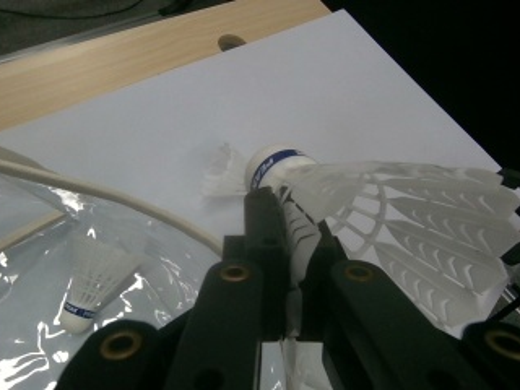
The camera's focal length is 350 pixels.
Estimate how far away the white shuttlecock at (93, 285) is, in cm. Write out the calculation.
Actual size ≈ 8.0 cm
Edge pixels: (79, 331), (108, 243)
Size in pixels = √((108 - 79)² + (331 - 243)²) = 93 px
Distance from the camera = focal length · actual size / size in pixels = 350 · 8.0 / 93 = 30.1 cm
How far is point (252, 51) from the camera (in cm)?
52.2
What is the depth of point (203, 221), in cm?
38.5
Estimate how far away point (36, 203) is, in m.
0.341
